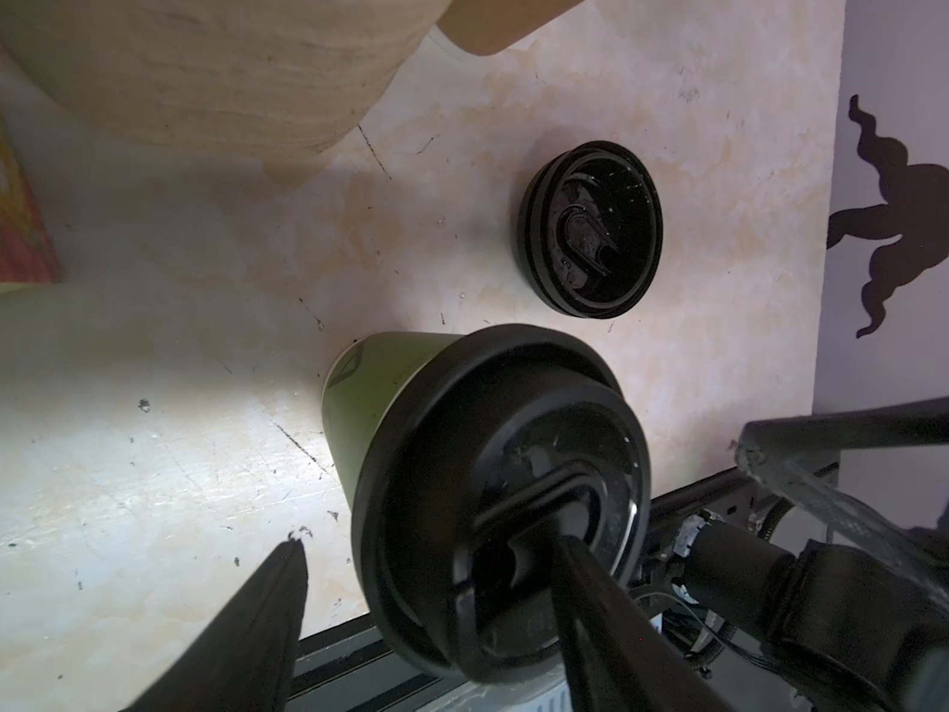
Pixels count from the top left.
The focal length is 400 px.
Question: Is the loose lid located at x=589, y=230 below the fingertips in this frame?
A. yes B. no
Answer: B

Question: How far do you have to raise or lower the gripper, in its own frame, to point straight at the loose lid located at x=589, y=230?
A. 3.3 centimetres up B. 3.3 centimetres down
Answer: A

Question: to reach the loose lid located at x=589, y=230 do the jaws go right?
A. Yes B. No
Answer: A

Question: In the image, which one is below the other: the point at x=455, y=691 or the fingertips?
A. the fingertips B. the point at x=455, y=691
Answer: B

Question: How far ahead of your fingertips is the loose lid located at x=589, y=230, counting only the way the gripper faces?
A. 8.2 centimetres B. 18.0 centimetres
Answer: B

